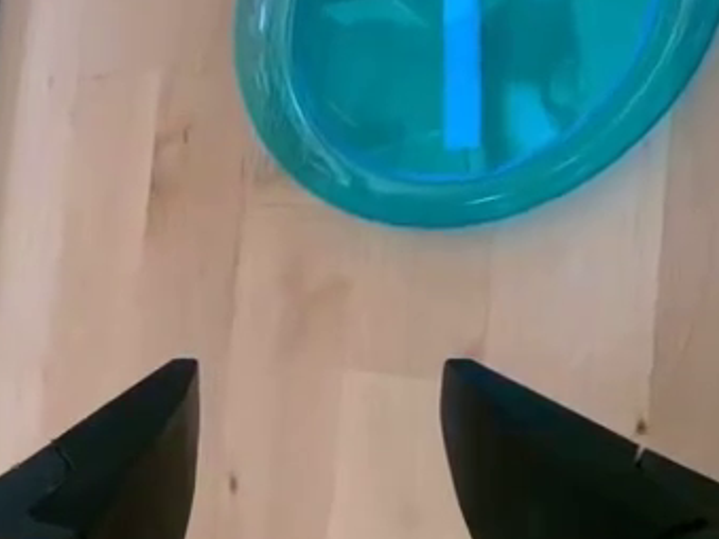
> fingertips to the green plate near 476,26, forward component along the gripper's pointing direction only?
The approach-axis offset between the TCP and the green plate near 476,26 is 14.4 cm.
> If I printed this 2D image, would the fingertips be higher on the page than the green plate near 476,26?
No.
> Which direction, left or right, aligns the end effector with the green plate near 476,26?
For alignment with the green plate near 476,26, the direction of travel is right.
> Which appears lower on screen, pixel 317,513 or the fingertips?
Pixel 317,513 is lower in the image.
